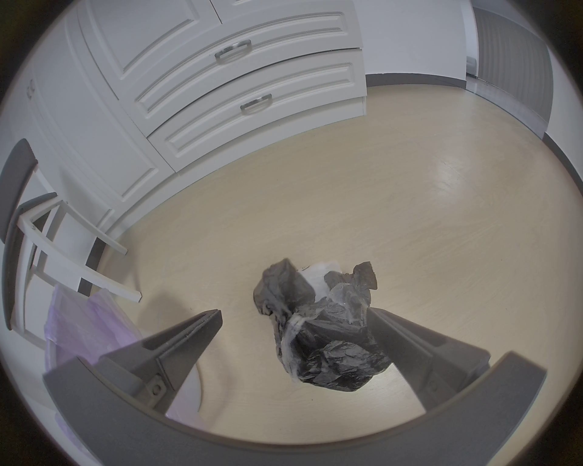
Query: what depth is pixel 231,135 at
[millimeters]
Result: Roughly 481 mm from the viewpoint.
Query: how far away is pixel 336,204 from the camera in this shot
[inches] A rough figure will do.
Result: Estimated at 12 in.
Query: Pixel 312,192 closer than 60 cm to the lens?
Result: yes
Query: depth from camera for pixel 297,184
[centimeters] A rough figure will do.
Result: That's 38 cm.
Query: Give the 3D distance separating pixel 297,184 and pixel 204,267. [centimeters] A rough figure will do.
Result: Straight line: 29 cm.
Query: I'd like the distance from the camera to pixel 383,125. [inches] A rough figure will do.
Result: About 17 in.
